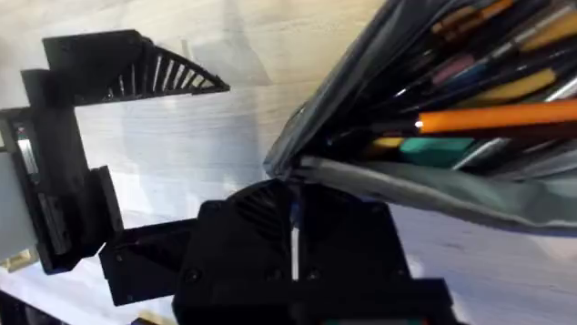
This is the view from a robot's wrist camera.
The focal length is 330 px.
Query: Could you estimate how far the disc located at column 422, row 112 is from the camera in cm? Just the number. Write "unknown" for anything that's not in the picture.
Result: unknown
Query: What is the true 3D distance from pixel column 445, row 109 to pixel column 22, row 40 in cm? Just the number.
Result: 54
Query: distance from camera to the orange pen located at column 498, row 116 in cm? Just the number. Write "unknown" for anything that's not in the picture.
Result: 18
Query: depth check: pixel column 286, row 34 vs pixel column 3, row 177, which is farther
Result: pixel column 286, row 34
